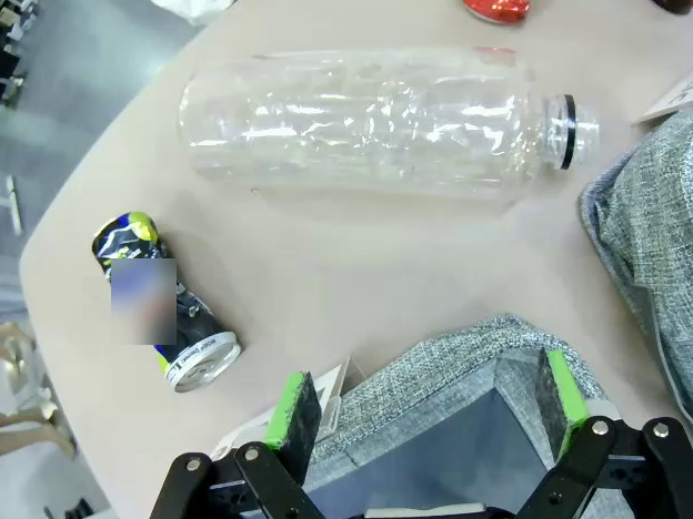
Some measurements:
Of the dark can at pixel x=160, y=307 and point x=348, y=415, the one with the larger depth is the dark can at pixel x=160, y=307.
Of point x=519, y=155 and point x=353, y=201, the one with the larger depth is point x=353, y=201.
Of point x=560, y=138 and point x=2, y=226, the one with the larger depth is point x=2, y=226.
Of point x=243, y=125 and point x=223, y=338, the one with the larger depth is point x=223, y=338.
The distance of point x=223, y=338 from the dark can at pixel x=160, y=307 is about 1.9 inches.
